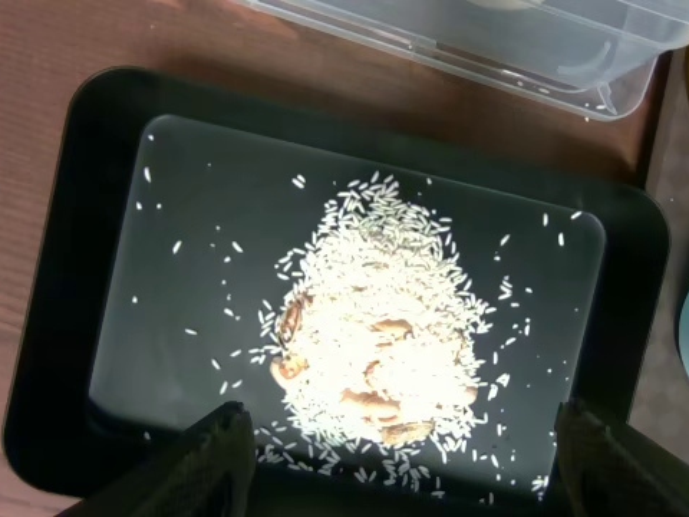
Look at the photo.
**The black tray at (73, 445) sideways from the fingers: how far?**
159 mm left

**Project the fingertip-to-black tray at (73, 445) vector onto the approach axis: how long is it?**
91 mm

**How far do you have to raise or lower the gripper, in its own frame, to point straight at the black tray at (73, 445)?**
109 mm down

